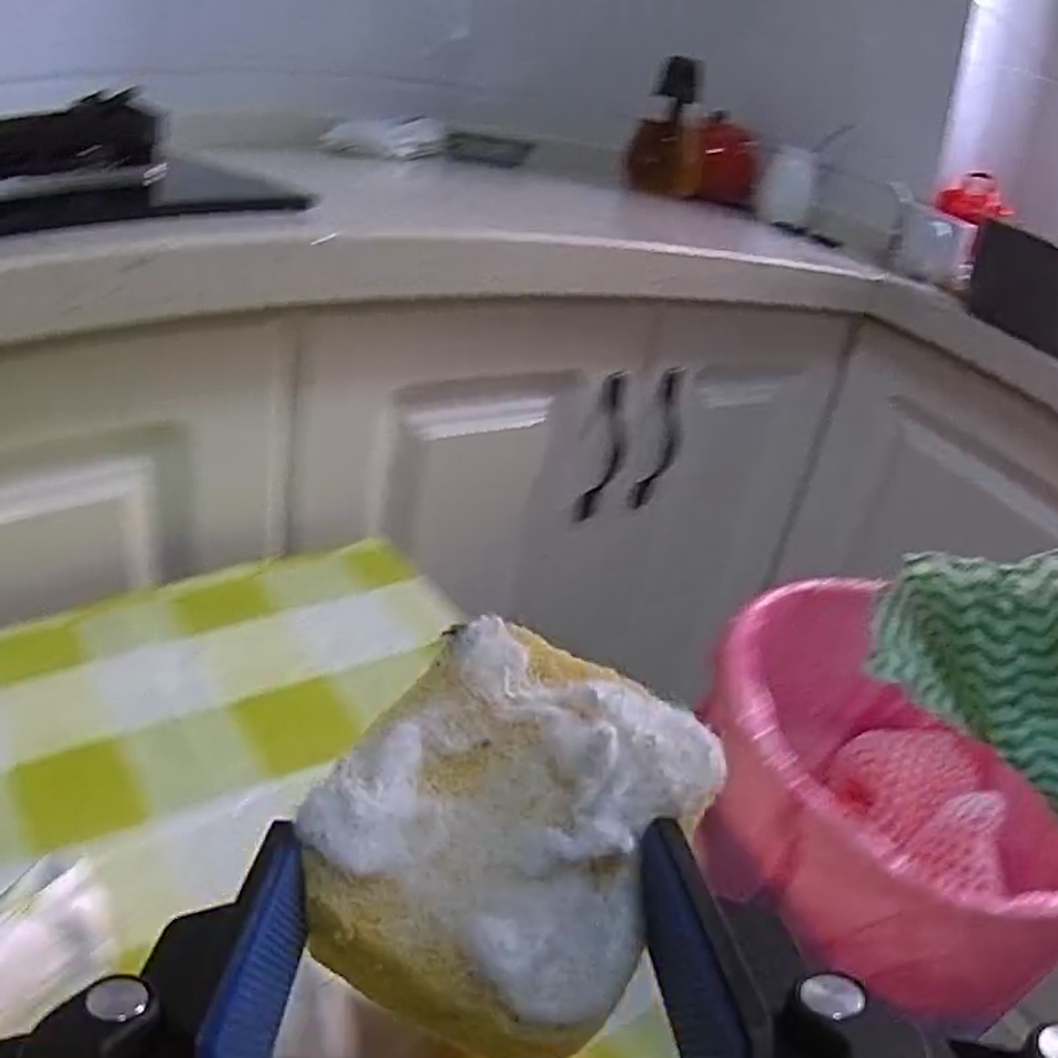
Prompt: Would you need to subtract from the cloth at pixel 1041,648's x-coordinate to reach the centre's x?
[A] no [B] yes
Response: [B] yes

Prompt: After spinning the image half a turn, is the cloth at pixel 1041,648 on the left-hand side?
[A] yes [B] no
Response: [A] yes

